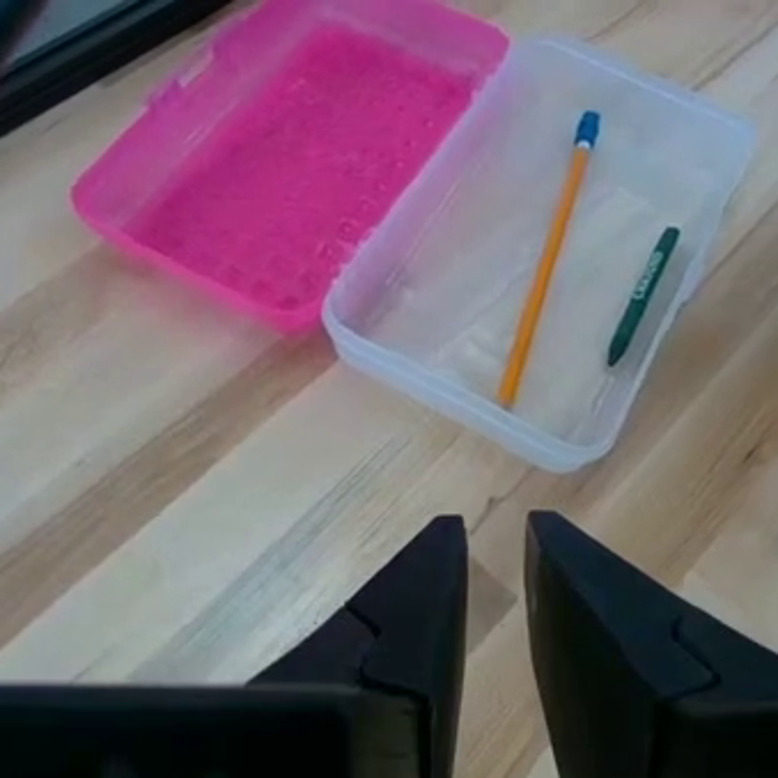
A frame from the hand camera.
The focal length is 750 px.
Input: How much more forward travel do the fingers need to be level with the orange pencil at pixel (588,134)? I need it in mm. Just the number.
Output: 329
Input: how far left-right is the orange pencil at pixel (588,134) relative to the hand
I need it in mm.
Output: right by 72
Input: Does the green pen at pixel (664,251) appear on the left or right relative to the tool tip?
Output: right
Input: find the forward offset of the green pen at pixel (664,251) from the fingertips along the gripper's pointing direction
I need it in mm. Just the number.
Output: 277
